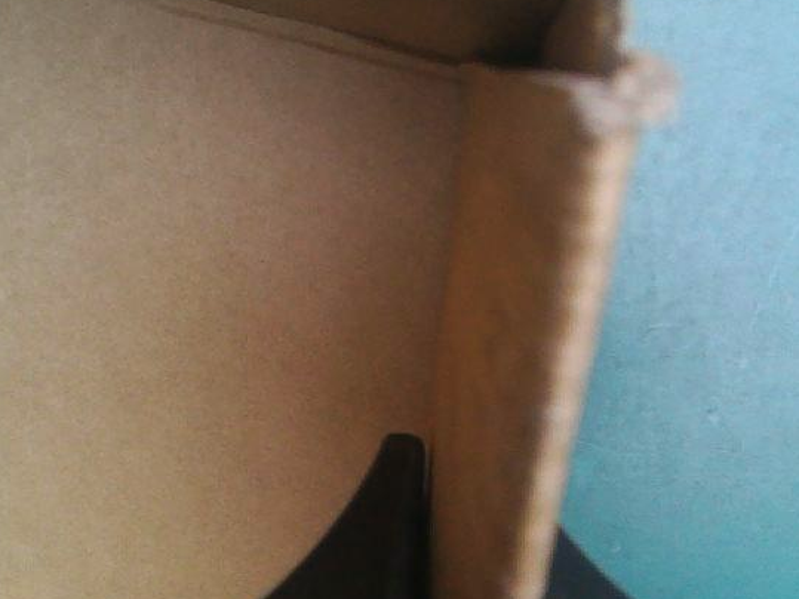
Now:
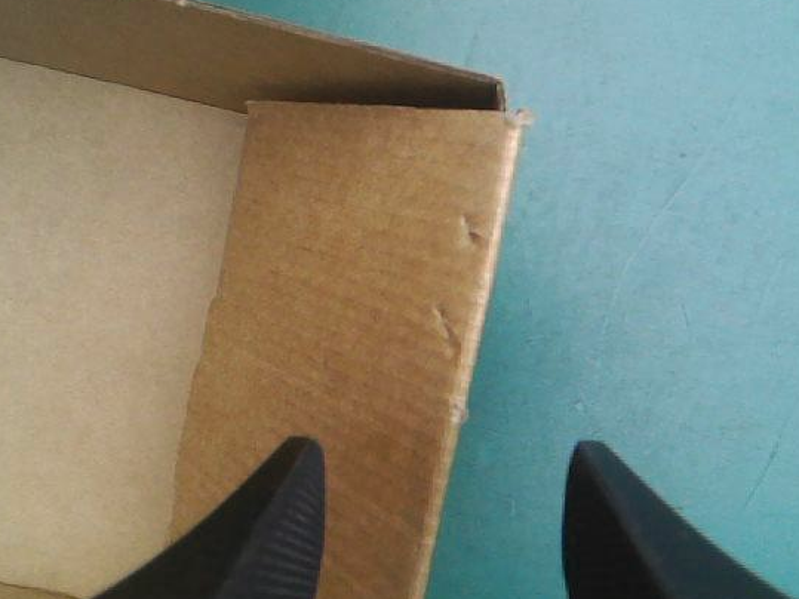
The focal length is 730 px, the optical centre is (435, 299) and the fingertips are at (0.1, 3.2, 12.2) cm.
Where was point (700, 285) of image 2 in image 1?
out of view
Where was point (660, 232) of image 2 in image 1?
out of view
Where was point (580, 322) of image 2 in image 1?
[723, 308]
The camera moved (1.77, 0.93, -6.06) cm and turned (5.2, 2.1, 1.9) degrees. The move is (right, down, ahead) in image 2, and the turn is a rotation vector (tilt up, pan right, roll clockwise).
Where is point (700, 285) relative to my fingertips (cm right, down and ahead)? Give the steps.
Match in image 1: out of view, so can't triangulate
Estimated depth ≈ 25.2 cm
Right of the camera = (x − centre x) × depth ÷ focal length = (700 − 435) × 25.2 ÷ 730 = 9.1 cm
Down from the camera = (y − centre y) × depth ÷ focal length = (285 − 299) × 25.2 ÷ 730 = -0.5 cm
Offset = (right, down, depth) − fingertips = (9.1, -0.5, 25.2) − (0.1, 3.2, 12.2) = (9.0, -3.7, 13.0) cm
Would the fingertips close on that exact spot? no
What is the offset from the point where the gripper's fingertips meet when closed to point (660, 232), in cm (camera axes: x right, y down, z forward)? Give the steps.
Match in image 1: out of view, so can't triangulate
Estimated depth ≈ 25.1 cm
Right of the camera = (x − centre x) × depth ÷ focal length = (660 − 435) × 25.1 ÷ 730 = 7.7 cm
Down from the camera = (y − centre y) × depth ÷ focal length = (232 − 299) × 25.1 ÷ 730 = -2.3 cm
Offset = (right, down, depth) − fingertips = (7.7, -2.3, 25.1) − (0.1, 3.2, 12.2) = (7.6, -5.5, 12.9) cm
Would the fingertips close on that exact spot? no
